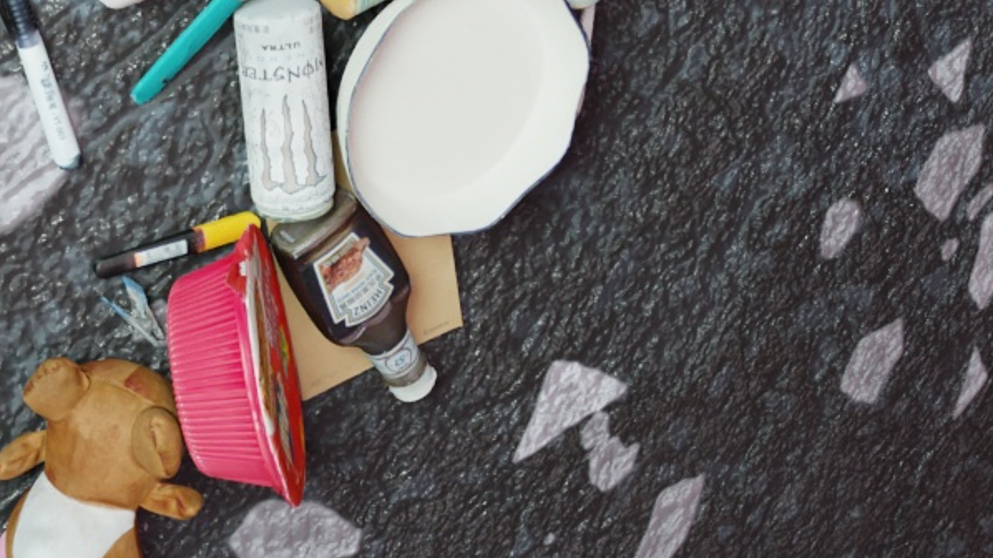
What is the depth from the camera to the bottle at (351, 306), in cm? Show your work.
Edges: (311, 219), (422, 399)
Real size parallel to the image plane: about 15.7 cm
Apparent size = sqrt((422 - 311)^2 + (399 - 219)^2) = 211 px
Focal length: about 1520 px
Distance from the camera = focal length * real size / apparent size = 1520 * 15.7 / 211 = 113.1 cm
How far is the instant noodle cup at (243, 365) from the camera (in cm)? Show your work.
Edges: (244, 229), (297, 506)
Real size parallel to the image plane: about 19.0 cm
Apparent size = sqrt((297 - 244)^2 + (506 - 229)^2) = 282 px
Distance from the camera = focal length * real size / apparent size = 1520 * 19.0 / 282 = 102.4 cm
